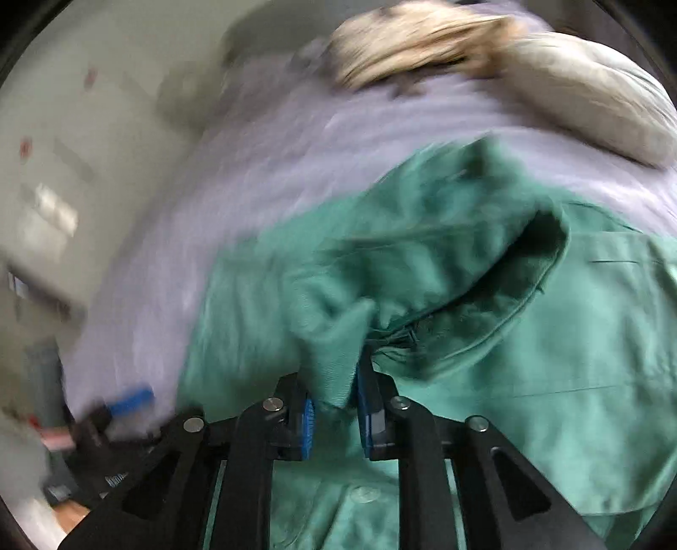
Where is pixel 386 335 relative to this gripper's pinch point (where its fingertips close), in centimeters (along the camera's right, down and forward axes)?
(3.1, -1.0, 1.5)

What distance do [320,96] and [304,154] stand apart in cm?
29.8

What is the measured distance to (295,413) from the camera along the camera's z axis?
7.8 centimetres

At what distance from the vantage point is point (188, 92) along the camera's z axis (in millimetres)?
1259

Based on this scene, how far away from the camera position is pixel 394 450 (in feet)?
0.214

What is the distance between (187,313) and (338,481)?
278 millimetres

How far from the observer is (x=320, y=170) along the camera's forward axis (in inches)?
12.91

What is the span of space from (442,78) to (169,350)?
671 mm

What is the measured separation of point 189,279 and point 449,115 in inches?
17.64

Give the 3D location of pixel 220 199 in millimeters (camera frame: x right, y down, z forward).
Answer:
(-199, -161, 424)

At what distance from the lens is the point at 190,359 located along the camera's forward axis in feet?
0.820

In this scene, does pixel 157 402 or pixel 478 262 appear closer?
pixel 478 262

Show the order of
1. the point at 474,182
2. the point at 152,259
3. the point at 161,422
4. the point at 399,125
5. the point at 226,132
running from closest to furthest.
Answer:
the point at 474,182, the point at 161,422, the point at 399,125, the point at 152,259, the point at 226,132

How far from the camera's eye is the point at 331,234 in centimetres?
23.3

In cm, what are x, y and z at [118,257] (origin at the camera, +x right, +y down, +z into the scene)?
(-72.1, -10.4, 66.3)

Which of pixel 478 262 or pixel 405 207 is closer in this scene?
pixel 478 262

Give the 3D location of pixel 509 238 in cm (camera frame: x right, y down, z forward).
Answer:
(10.3, -2.8, 12.1)

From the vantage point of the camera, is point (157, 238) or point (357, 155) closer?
point (357, 155)

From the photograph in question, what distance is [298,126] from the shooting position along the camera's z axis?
44.4 cm

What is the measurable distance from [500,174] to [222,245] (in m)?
0.334

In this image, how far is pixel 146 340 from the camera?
333 millimetres

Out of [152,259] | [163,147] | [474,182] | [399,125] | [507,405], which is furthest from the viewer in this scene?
[163,147]

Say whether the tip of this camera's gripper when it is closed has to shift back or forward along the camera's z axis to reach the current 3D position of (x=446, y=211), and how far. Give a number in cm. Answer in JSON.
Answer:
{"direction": "forward", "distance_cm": 4.8}

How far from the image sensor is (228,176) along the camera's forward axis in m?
0.470

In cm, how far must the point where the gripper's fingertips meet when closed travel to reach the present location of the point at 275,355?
9.6

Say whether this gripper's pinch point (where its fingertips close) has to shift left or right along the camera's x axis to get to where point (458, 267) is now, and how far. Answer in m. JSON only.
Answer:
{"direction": "right", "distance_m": 0.070}

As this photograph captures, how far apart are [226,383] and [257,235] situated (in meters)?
0.167
